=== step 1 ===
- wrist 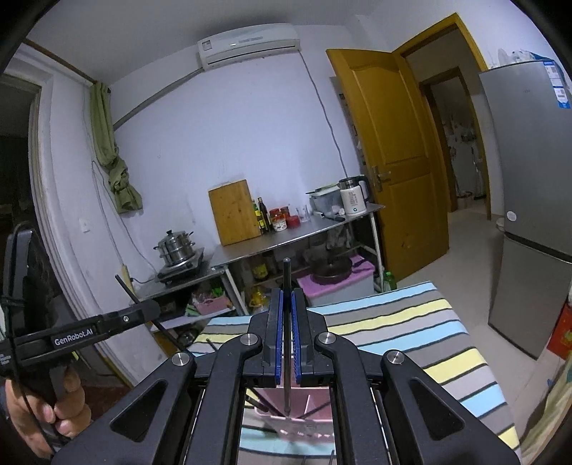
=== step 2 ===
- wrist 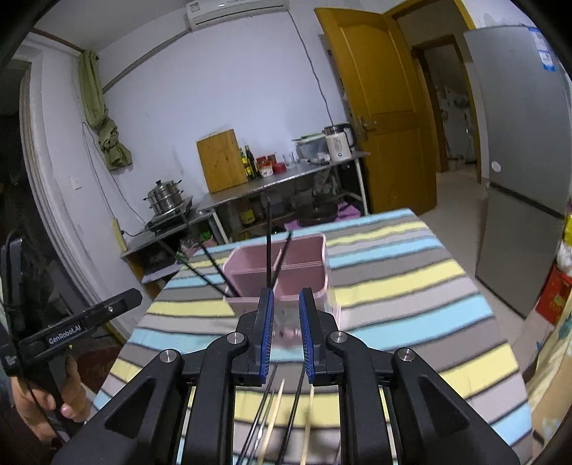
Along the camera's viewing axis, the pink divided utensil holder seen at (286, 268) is 0.29m out.
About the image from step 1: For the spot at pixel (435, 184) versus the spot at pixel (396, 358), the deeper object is the spot at pixel (435, 184).
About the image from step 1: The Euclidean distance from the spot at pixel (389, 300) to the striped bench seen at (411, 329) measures 0.15m.
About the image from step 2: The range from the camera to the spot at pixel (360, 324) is 0.31m.
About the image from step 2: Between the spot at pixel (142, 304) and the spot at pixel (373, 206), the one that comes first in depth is the spot at pixel (142, 304).
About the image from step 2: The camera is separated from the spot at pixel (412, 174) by 1.61m.
